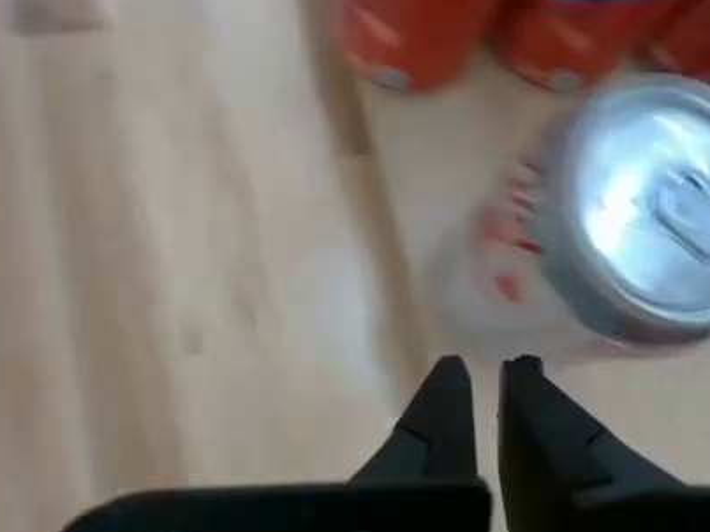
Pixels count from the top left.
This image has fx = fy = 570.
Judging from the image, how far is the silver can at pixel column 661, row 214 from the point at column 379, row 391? 17.0 cm
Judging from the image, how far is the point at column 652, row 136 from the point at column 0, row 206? 26.8 cm
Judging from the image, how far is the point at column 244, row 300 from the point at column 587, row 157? 18.5 cm
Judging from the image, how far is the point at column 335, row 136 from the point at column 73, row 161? 11.9 cm
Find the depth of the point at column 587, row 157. 11.9 cm
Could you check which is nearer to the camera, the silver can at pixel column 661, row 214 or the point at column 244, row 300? the silver can at pixel column 661, row 214
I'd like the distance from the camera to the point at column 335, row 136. 28.8 cm
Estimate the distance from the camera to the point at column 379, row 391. 26.2 cm
